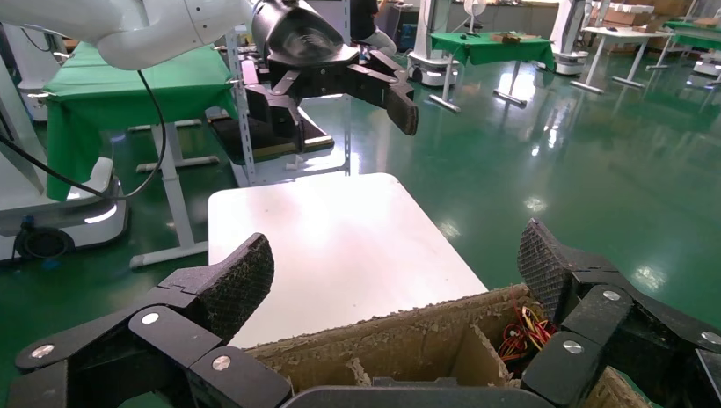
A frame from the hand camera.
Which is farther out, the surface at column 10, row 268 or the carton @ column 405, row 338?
the surface at column 10, row 268
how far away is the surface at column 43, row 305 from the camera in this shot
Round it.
~159 cm
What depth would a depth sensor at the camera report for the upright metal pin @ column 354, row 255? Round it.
not in frame
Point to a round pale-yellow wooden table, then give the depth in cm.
round pale-yellow wooden table not visible
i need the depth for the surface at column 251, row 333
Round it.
~75 cm
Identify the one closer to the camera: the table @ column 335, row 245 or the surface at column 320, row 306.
the surface at column 320, row 306
